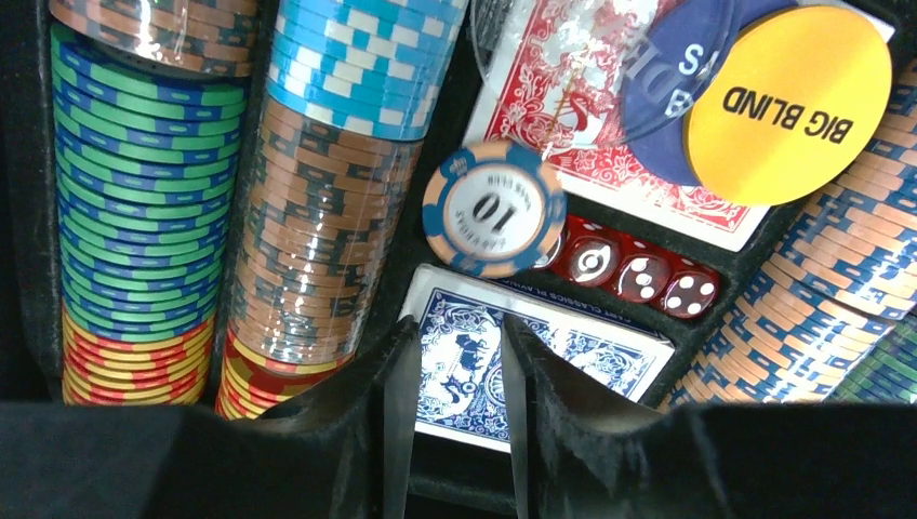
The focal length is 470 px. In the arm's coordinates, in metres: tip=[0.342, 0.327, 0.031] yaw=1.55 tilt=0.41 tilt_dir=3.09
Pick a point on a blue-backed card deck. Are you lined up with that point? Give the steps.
Blue-backed card deck: pixel (460, 305)
Spot straight below the gripper: (460, 321)
Offset right in the picture ≈ 0.000 m
Offset up in the picture ≈ 0.006 m
Picture right, in the arm's axes = (cos(yaw), sin(yaw)) = (cos(1.55), sin(1.55)) = (0.021, 1.000)
Picture up, in the arm's axes = (-sin(yaw), cos(yaw)) = (-1.000, 0.021)
Move = offset right * picture right + offset up * picture up = 0.000 * (0.021, 1.000) + 0.006 * (-1.000, 0.021) = (-0.006, 0.000) m
Target = tip + move = (0.342, 0.327) + (-0.006, 0.000) = (0.336, 0.327) m
Length of the move = sqrt((-0.006)^2 + 0.000^2) = 0.006 m
Lined up (within 0.02 m)? 0.006 < 0.02, so yes
